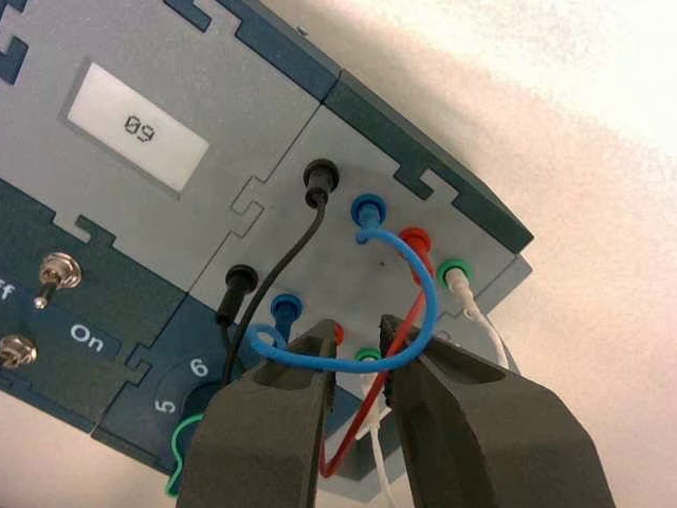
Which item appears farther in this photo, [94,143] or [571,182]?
[571,182]

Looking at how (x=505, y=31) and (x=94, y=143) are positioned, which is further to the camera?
(x=505, y=31)

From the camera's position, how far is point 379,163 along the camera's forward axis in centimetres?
16.9

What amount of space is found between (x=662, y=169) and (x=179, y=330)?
274 mm

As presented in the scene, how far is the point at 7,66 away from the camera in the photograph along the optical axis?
15.6 cm

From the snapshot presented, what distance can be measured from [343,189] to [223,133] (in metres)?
0.05

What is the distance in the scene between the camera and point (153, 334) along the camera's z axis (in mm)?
204

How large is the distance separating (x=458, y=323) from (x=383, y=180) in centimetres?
7.4

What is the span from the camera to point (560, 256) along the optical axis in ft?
0.91

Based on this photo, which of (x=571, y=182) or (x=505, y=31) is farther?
(x=571, y=182)

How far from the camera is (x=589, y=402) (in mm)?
330

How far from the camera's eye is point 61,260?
0.19m

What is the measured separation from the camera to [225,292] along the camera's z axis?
0.17 m

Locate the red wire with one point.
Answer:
[371, 396]

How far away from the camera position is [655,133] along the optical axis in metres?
0.25

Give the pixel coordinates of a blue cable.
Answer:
(329,364)

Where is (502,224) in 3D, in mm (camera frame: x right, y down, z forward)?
(65, -12, 179)

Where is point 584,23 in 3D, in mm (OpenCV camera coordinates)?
(122, -114, 222)

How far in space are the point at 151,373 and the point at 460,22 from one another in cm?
22.8
